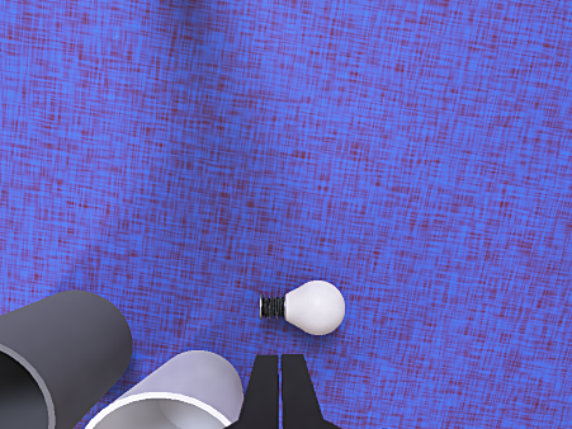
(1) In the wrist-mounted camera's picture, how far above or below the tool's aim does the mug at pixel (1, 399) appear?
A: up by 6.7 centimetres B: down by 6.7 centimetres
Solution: B
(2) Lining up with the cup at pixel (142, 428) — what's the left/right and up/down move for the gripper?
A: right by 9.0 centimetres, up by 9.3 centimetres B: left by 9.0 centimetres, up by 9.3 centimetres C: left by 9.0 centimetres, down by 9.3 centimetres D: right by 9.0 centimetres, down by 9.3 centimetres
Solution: C
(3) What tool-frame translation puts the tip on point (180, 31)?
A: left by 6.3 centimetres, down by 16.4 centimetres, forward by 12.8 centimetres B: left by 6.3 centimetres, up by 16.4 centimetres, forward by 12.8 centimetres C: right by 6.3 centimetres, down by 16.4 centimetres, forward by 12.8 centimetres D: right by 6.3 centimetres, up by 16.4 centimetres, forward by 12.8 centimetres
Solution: B
